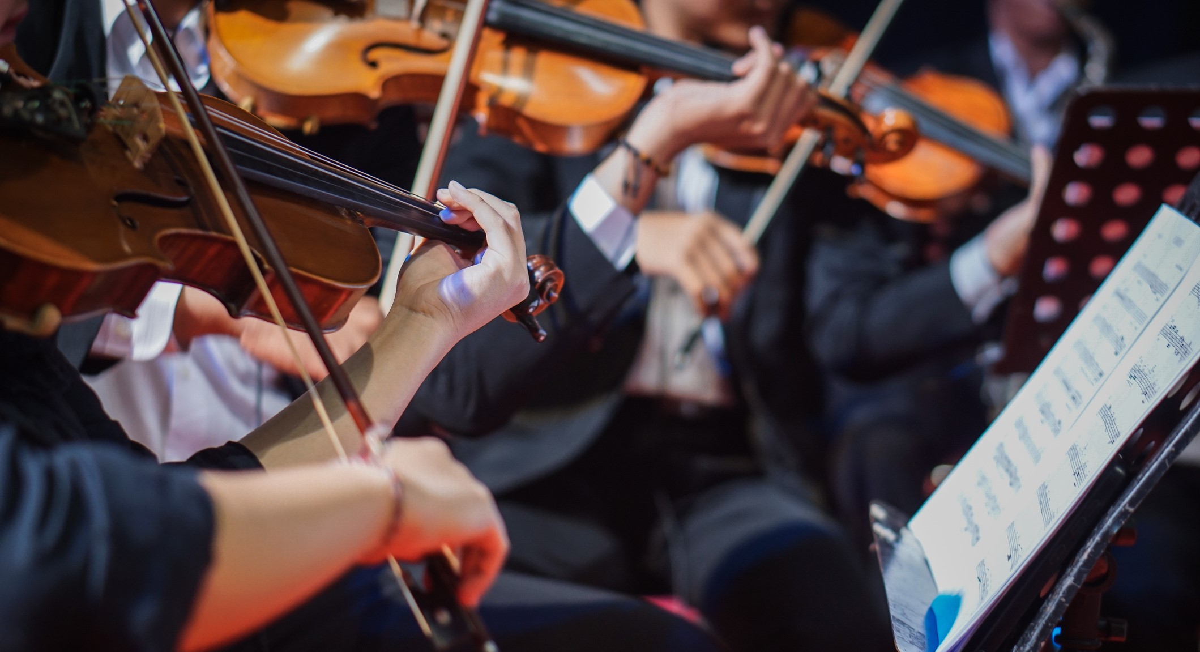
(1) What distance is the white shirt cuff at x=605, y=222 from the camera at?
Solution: About 94.1 centimetres from the camera.
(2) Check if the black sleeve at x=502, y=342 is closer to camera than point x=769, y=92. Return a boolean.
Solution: true
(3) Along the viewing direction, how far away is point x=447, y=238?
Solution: Close to 73.7 centimetres.
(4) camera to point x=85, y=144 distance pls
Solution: Looks like 64.5 centimetres.
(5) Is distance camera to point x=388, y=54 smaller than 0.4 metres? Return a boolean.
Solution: false
